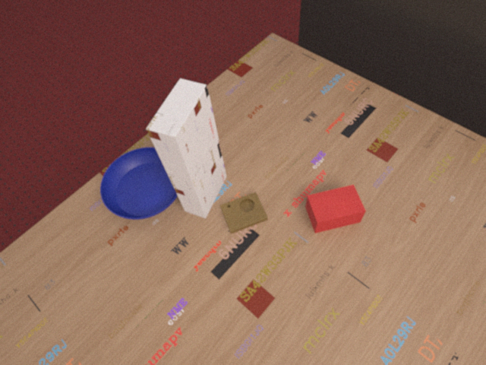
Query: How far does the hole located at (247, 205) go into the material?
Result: approx. 0.7 centimeters
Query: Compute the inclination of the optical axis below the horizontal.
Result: approx. 59 degrees
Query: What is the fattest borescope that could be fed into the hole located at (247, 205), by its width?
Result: approx. 2.5 centimeters
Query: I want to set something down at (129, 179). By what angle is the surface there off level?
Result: approx. 0 degrees
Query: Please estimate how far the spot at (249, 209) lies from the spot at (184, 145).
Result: approx. 19.8 centimeters
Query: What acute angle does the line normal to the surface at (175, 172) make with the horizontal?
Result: approx. 0 degrees
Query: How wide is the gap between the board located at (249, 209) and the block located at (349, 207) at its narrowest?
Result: approx. 6.6 centimeters
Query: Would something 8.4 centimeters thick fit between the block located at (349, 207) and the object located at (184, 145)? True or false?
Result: true
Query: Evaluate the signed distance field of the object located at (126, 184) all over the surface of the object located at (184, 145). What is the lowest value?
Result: approx. 1.4 centimeters
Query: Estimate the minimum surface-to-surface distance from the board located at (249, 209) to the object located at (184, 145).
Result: approx. 1.5 centimeters
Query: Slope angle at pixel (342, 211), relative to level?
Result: approx. 1 degree
